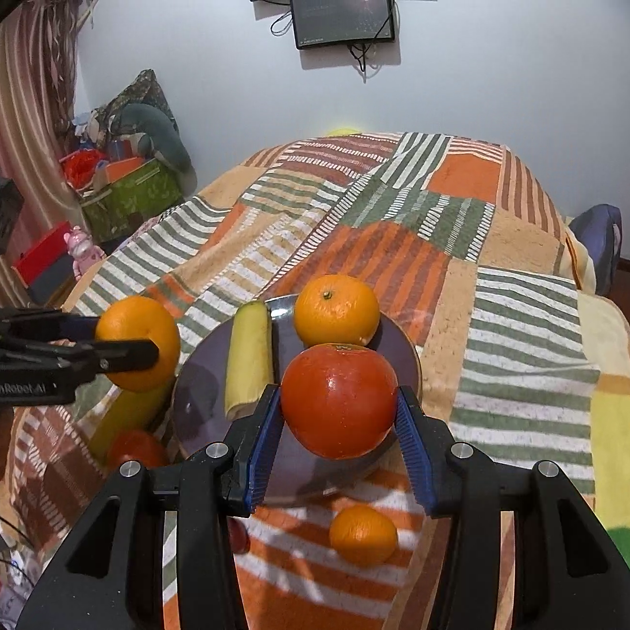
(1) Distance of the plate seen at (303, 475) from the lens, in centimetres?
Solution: About 16 cm.
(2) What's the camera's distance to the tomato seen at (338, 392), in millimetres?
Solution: About 94 mm.
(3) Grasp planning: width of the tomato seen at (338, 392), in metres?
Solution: About 0.04 m.
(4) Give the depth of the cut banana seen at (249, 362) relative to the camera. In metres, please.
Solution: About 0.21 m.
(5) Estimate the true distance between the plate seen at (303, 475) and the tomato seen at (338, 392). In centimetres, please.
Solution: About 10 cm.
